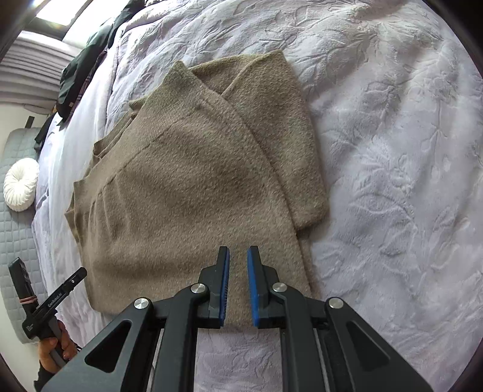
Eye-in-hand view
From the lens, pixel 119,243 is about 19.5 cm away.
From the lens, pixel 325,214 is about 12.2 cm away.
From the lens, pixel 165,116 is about 17.4 cm away.
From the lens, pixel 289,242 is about 12.5 cm away.
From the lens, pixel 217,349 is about 14.5 cm away.
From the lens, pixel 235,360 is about 13.7 cm away.
